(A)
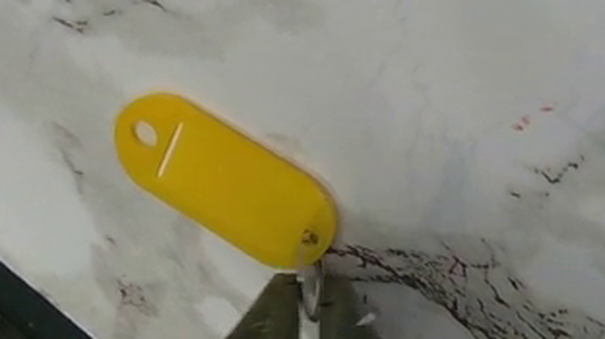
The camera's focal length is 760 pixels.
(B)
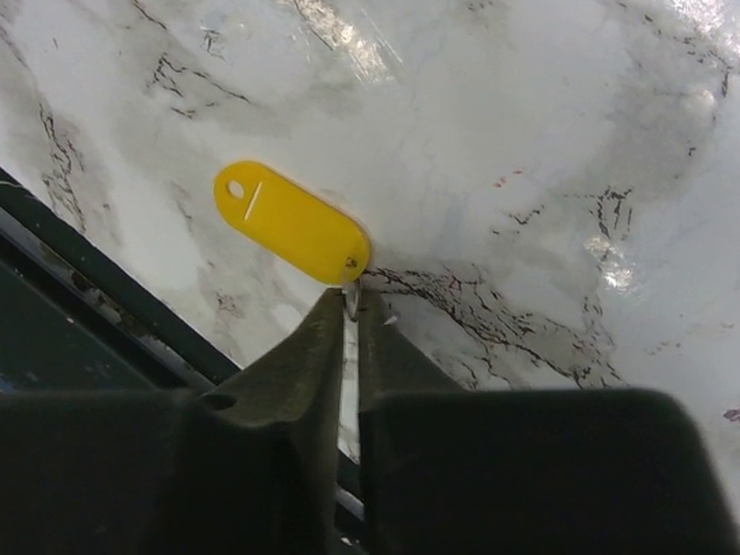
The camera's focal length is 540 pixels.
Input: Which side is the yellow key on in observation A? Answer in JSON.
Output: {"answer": "left"}
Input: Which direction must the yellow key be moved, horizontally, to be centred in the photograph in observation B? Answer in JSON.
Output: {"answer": "right"}
